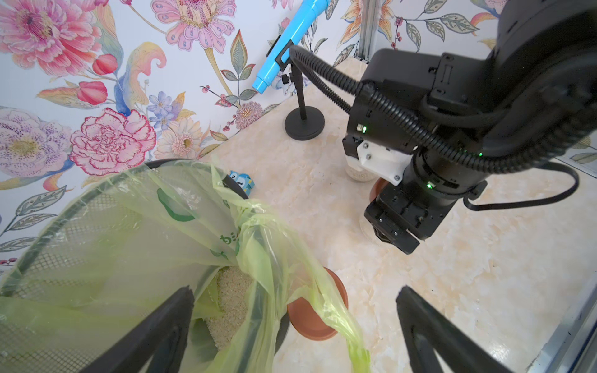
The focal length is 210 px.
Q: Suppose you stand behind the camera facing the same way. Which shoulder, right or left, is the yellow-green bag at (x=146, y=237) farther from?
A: right
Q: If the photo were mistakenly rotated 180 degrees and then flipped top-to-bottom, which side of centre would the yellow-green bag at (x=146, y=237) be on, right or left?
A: right
